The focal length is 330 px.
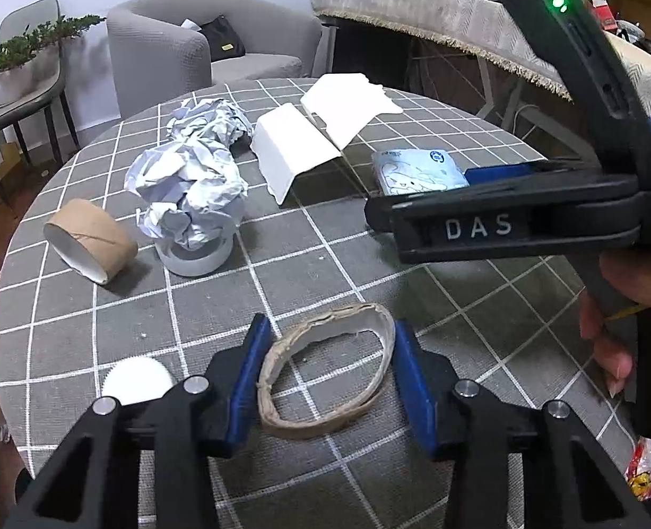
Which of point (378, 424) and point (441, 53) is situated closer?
point (378, 424)

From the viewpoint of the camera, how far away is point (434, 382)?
0.083 m

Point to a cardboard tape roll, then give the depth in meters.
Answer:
[92, 241], 0.114 meters

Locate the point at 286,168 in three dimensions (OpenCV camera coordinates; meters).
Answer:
(-0.022, -0.053, 0.176)

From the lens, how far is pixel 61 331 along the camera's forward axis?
0.114 metres

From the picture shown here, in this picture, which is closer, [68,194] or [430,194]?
[430,194]

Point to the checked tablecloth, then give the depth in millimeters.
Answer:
(312,262), 160 millimeters

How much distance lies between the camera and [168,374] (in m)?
0.104

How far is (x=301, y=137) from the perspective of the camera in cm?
18.3

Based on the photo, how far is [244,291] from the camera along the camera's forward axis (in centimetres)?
14.4

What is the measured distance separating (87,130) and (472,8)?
1.689 meters

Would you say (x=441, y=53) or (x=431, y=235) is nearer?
(x=431, y=235)

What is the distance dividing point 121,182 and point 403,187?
0.626 ft

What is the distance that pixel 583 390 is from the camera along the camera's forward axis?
11.2 centimetres

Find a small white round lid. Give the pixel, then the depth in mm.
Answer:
(137, 381), 98 mm

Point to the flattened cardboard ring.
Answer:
(327, 373)

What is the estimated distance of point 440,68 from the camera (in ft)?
4.286

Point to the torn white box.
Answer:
(312, 139)

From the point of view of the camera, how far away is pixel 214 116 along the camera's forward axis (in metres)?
0.201

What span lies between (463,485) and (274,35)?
1.403 metres

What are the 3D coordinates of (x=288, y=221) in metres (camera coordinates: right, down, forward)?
(-0.021, -0.024, 0.178)

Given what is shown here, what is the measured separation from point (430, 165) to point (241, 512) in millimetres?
207
